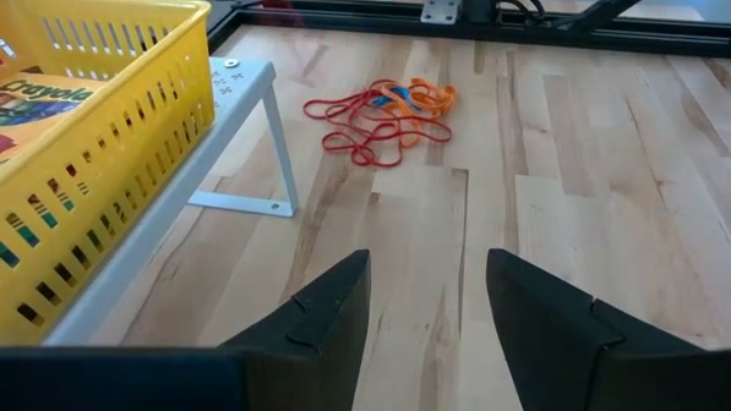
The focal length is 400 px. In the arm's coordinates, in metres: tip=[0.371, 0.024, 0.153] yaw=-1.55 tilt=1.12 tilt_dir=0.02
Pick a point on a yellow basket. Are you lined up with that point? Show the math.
Yellow basket: pixel (129, 39)
Where the gripper would land, going straight down: below the image
Offset right in the image ≈ -0.139 m
Offset up in the image ≈ 0.121 m
Image right, in the arm's axes = (cos(yaw), sin(yaw)) = (cos(-1.55), sin(-1.55)) = (0.021, -1.000)
Image up, in the arm's axes = (-sin(yaw), cos(yaw)) = (1.000, 0.021)
Move = offset right × image right + offset up × image up = -0.139 × (0.021, -1.000) + 0.121 × (1.000, 0.021) = (0.118, 0.142) m
Target = tip + move = (0.371, 0.024) + (0.118, 0.142) = (0.489, 0.166) m
Length of the move = √(0.118² + 0.142²) = 0.185 m
Lined up (within 0.02 m)? 0.185 ≥ 0.02, so no
